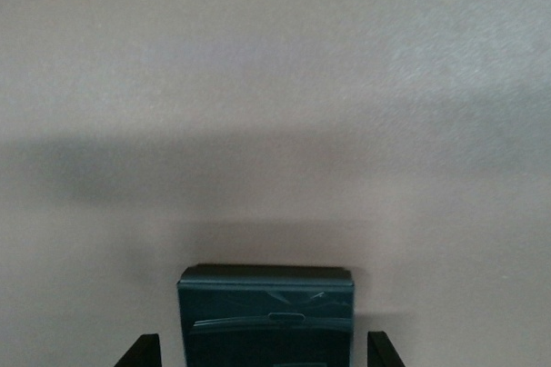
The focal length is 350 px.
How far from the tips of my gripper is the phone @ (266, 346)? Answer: 3.0 centimetres.
